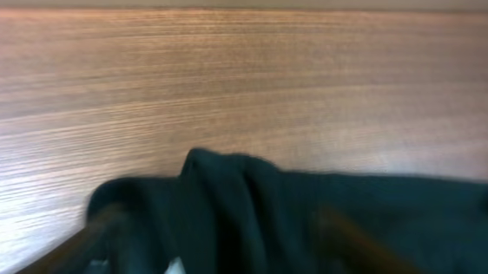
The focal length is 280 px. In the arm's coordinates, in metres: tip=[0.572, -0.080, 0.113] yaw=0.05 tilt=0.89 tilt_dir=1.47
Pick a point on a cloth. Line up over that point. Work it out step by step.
Cloth: pixel (222, 217)
Where the gripper would land: (191, 231)
Gap right in the picture ≈ 0.023 m
Gap up in the picture ≈ 0.011 m
Picture right, in the arm's axes = (cos(yaw), sin(yaw)) = (cos(0.05), sin(0.05)) = (0.999, 0.050)
Picture up, in the arm's axes = (-sin(yaw), cos(yaw)) = (-0.050, 0.999)
Move = gap right · picture right + gap up · picture up = 0.023 · (0.999, 0.050) + 0.011 · (-0.050, 0.999) = (0.022, 0.012) m
Goal = tip + move = (0.572, -0.080) + (0.022, 0.012) = (0.594, -0.068) m
Distance to move = √(0.022² + 0.012²) = 0.025 m
Lined up to begin with (within 0.02 m)? 0.025 ≥ 0.02, so no
